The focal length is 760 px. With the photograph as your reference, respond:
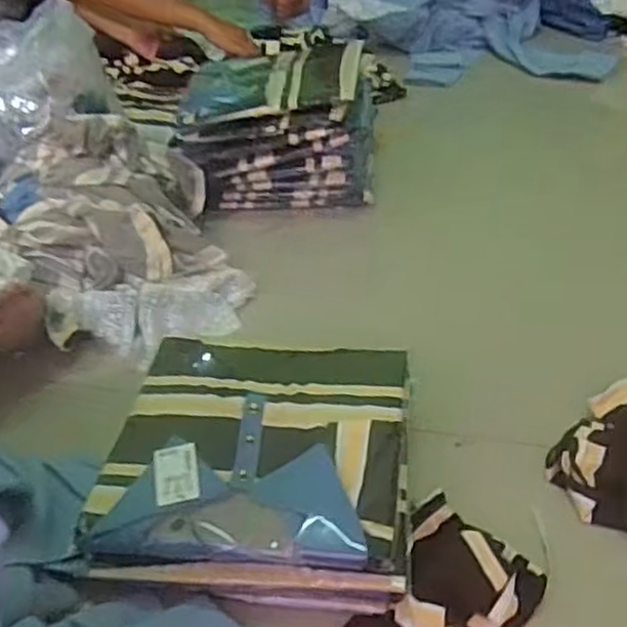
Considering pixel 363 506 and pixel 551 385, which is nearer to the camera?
pixel 363 506

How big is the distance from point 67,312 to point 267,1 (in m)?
1.263

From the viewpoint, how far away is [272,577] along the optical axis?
1.981ft

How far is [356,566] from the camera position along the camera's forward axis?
1.889ft

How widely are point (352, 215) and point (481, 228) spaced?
193 millimetres

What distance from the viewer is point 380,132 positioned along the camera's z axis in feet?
5.083

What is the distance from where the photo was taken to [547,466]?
0.722 meters

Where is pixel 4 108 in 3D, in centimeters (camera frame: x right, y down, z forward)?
(-49.4, -32.5, 125.6)

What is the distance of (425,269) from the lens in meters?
1.021

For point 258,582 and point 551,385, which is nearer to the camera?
point 258,582

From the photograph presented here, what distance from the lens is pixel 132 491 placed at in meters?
0.642

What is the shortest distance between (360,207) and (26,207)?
0.483m

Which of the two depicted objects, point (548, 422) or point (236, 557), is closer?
point (236, 557)

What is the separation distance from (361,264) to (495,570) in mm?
521

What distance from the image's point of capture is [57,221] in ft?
3.356

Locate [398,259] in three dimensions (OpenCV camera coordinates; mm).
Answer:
(114, -71, 1033)

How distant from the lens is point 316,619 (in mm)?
616

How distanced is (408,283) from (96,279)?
1.388ft

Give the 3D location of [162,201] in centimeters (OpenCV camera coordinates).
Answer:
(-20.9, -15.3, 107.1)

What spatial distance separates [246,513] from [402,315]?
377mm

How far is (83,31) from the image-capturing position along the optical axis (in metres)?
1.288

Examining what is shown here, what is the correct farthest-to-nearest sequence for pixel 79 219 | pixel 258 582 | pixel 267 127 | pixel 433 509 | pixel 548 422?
pixel 267 127 > pixel 79 219 > pixel 548 422 > pixel 433 509 > pixel 258 582

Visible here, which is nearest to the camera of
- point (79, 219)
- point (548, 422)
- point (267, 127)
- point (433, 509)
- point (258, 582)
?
point (258, 582)
